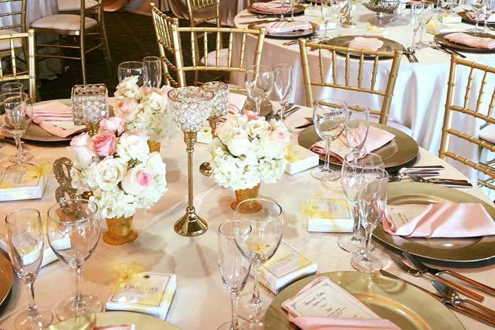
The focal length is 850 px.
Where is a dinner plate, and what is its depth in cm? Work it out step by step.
Position in the image: (388, 151)
Opposite edges: (298, 139), (417, 151)
Size in pixels = sqrt((417 - 298)^2 + (151 - 139)^2) = 120 px
Real size ≈ 31.5 cm
Depth = focal length * real size / size in pixels = 850 * 31.5 / 120 = 223.1 cm
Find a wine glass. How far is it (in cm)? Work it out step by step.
Position in the image: (258, 247)
Opposite edges: (253, 322), (262, 198)
Size in pixels = sqrt((262 - 253)^2 + (322 - 198)^2) = 124 px
Real size ≈ 23.7 cm
Depth = focal length * real size / size in pixels = 850 * 23.7 / 124 = 162.5 cm
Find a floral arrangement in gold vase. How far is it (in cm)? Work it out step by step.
Position in the image: (118, 176)
Opposite edges: (104, 119), (133, 239)
Size in pixels = sqrt((133 - 104)^2 + (239 - 119)^2) = 123 px
Real size ≈ 25.1 cm
Depth = focal length * real size / size in pixels = 850 * 25.1 / 123 = 173.5 cm
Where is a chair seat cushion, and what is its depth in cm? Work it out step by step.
Position in the image: (63, 22)
Opposite edges: (31, 24), (97, 22)
Size in pixels = sqrt((97 - 31)^2 + (24 - 22)^2) = 66 px
Real size ≈ 35.8 cm
Depth = focal length * real size / size in pixels = 850 * 35.8 / 66 = 461.1 cm
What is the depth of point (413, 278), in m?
1.742
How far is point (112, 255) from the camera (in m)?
1.790
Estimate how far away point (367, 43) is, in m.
3.180
